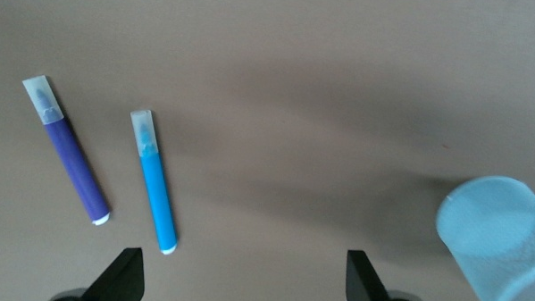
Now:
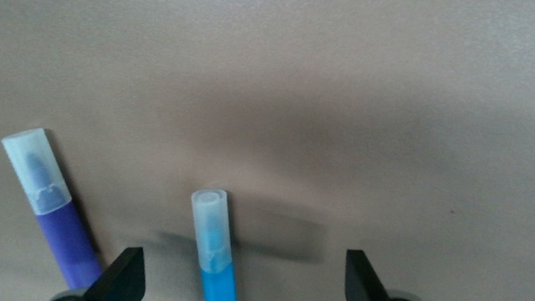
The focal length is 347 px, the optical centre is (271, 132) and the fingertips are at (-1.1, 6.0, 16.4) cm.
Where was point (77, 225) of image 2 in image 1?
[68, 133]
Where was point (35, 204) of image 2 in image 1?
[42, 118]
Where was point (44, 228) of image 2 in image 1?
[47, 131]
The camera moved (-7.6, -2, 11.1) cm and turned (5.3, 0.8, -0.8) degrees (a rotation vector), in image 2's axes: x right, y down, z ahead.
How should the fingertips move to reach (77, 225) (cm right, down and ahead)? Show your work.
In image 1: (68, 133)
Lens distortion: small
Corrected for the turn = (68, 133) rotated by (-5.3, -0.8, 0.8) degrees = (60, 162)
Disparity in y = 162 − 225 = -63 px
Pixels from centre = 162 − 132 = 30 px
Depth = (focal length × move down − pixels from centre × move ahead) ÷ disparity = (347 × (-2) − 30 × 11.1) ÷ (-63) = (-694 − 333) ÷ (-63) = -1027 ÷ (-63) = 16.3 cm
Right of the camera ≈ -9.3 cm
Down from the camera ≈ 4.4 cm
From the fingertips = (right, down, depth) − fingertips = (-9.3, 4.4, 16.3) − (-1.1, 6.0, 16.4) = (-8.2, -1.6, -0.1) cm
If I closed now, would that point be between the fingertips? no
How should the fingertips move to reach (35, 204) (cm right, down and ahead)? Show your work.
In image 1: (42, 118)
Lens distortion: small
Corrected for the turn = (42, 118) rotated by (-5.3, -0.8, 0.8) degrees = (35, 147)
Disparity in y = 147 − 204 = -57 px
Pixels from centre = 147 − 132 = 15 px
Depth = (focal length × move down − pixels from centre × move ahead) ÷ disparity = (347 × (-2) − 15 × 11.1) ÷ (-57) = (-694 − 166.5) ÷ (-57) = -860.5 ÷ (-57) = 15.1 cm
Right of the camera = (x − centre x) × depth ÷ focal length = (35 − 271) × 15.1 ÷ 347 = -10.3 cm
Down from the camera = (y − centre y) × depth ÷ focal length = (204 − 132) × 15.1 ÷ 347 = 3.1 cm
From the fingertips = (right, down, depth) − fingertips = (-10.3, 3.1, 15.1) − (-1.1, 6.0, 16.4) = (-9.2, -2.9, -1.3) cm
If I closed now, would that point be between the fingertips? no
